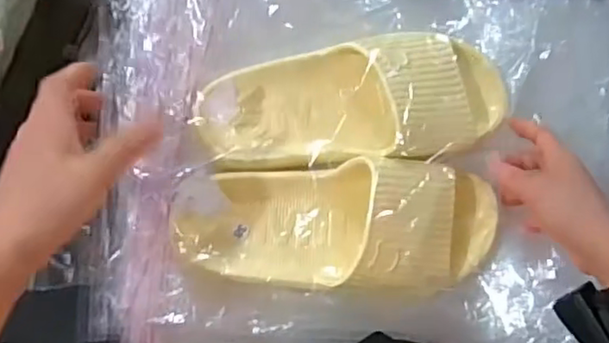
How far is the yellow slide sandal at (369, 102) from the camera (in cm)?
49.1
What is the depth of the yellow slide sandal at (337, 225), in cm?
47.9
